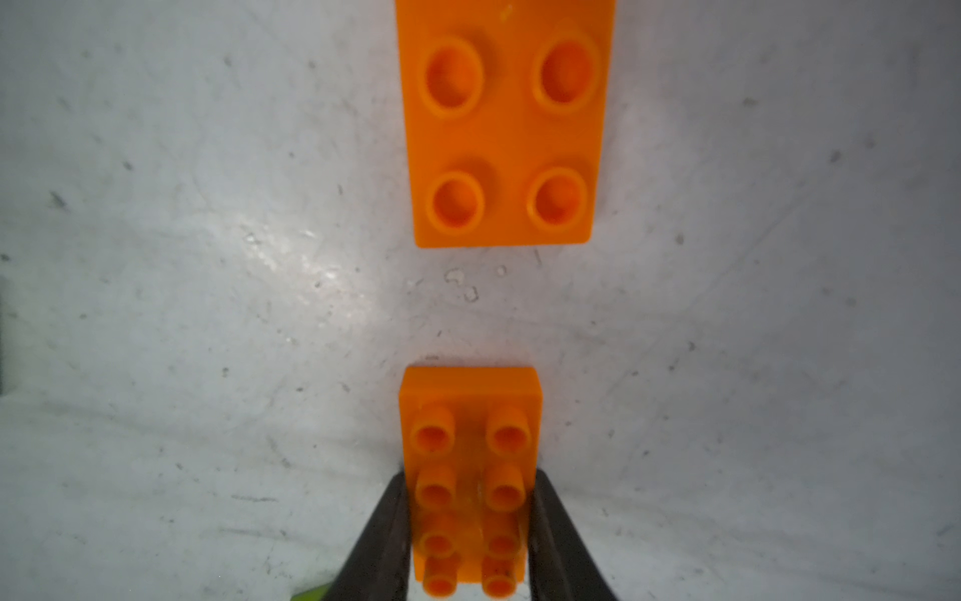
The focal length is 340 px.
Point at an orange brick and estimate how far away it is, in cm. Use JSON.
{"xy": [502, 63], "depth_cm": 5.0}
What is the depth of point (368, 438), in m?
0.089
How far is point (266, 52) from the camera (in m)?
0.058
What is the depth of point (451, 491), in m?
0.077
